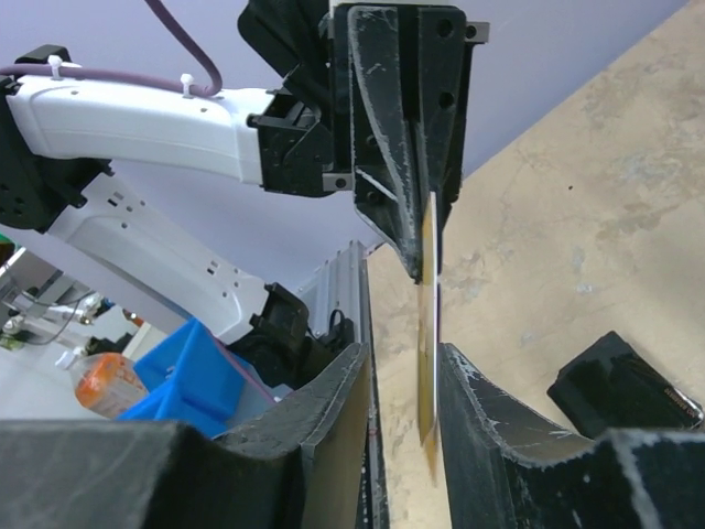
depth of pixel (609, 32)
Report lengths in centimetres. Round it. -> 63 centimetres
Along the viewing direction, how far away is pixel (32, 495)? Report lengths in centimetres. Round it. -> 3 centimetres
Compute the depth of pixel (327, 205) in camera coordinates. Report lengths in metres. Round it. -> 0.80 metres
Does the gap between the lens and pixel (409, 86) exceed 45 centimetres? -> No
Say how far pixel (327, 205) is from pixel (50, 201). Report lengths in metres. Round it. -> 0.44 metres
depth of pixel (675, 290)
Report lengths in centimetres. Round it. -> 35 centimetres
